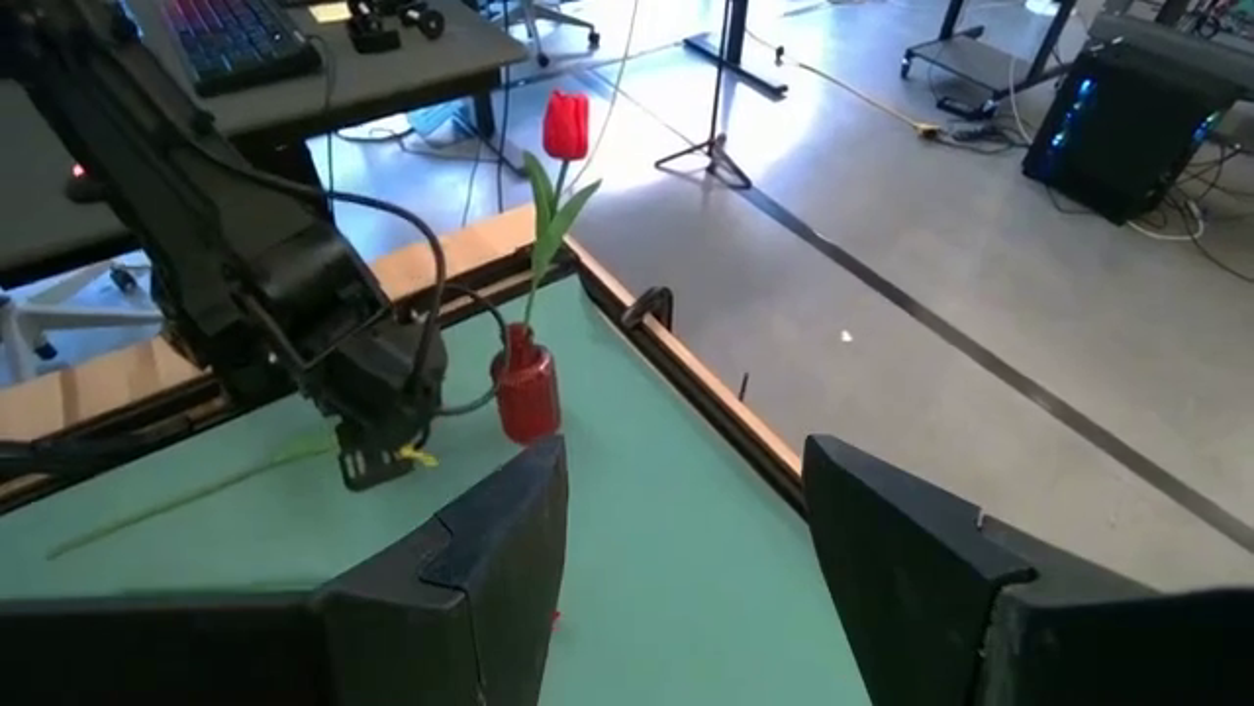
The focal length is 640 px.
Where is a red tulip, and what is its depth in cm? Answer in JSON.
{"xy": [569, 104], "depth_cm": 43.0}
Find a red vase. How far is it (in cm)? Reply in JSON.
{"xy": [530, 404], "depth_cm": 59.4}
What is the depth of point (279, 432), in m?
0.62
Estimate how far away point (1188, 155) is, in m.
2.26
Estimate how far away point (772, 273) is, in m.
2.20
